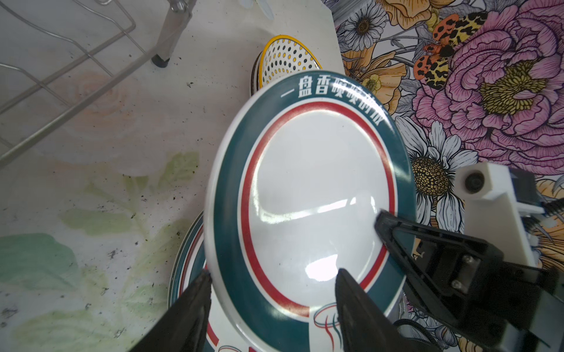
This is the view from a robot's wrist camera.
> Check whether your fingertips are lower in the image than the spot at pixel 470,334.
No
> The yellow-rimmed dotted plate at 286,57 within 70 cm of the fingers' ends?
Yes
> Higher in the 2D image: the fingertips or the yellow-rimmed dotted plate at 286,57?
The yellow-rimmed dotted plate at 286,57
